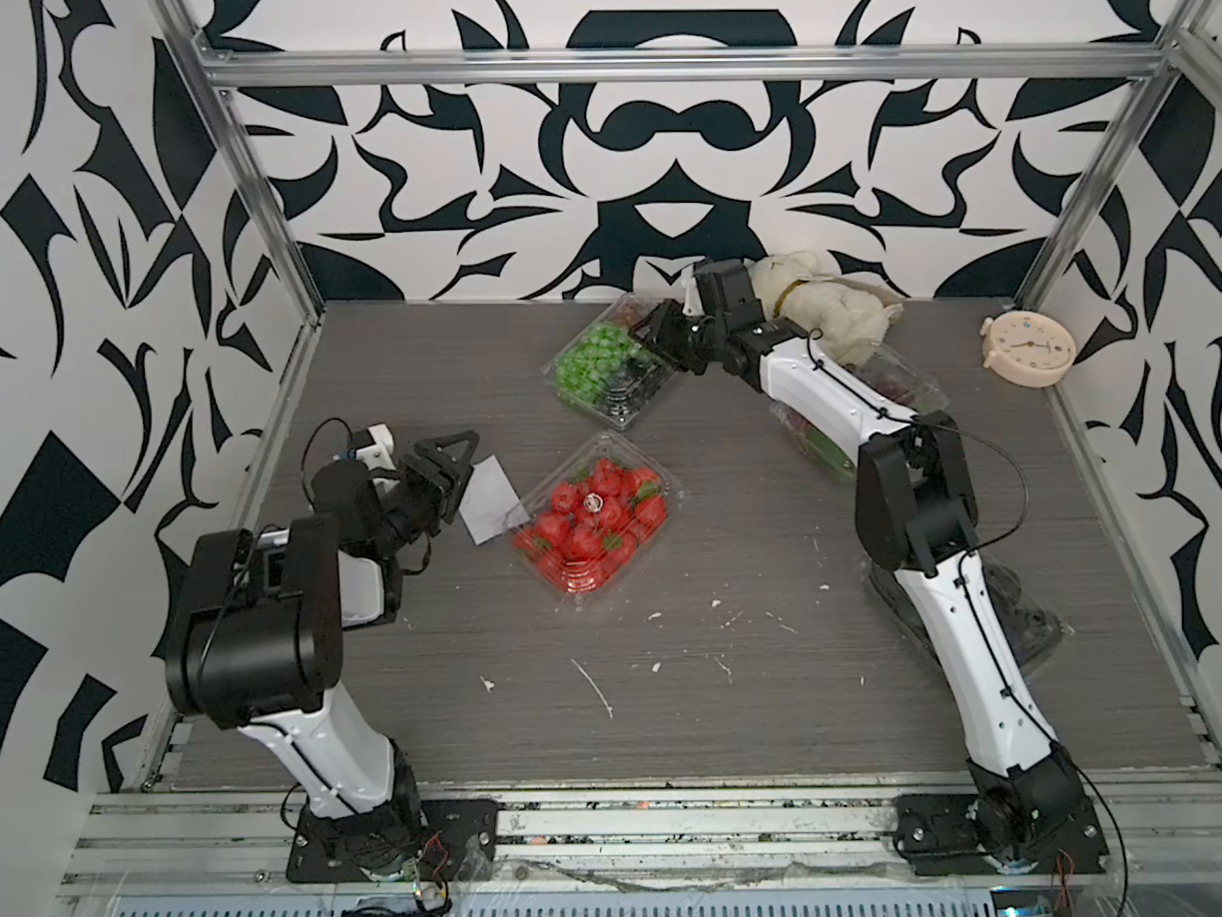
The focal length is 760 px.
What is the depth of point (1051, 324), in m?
1.165
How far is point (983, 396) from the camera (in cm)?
114.3
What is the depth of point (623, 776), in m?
0.797
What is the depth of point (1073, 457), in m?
1.085
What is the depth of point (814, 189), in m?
1.105
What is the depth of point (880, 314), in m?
1.093
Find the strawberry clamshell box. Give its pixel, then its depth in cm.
(609, 510), 90.7 cm
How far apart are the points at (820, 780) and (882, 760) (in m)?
0.069
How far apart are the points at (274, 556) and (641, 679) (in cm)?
45.5
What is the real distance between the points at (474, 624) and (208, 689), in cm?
44.6
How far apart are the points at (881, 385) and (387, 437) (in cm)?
63.9
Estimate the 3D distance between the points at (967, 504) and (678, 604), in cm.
37.9
